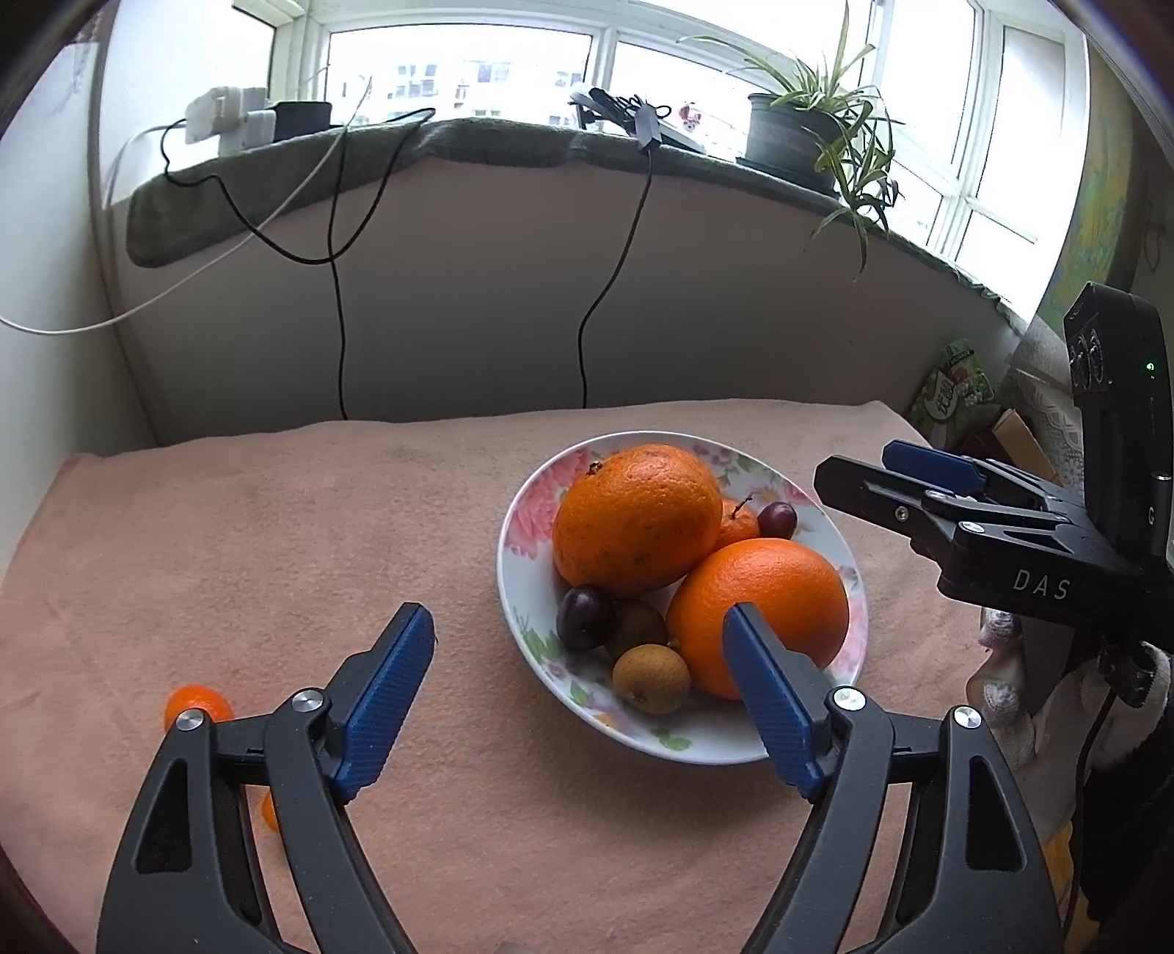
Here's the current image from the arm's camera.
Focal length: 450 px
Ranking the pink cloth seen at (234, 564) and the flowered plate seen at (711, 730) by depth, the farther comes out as the pink cloth.
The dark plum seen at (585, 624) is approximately 2.2 cm in width.
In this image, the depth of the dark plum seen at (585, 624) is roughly 15.7 cm.
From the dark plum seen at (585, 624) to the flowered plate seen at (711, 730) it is 6.4 cm.
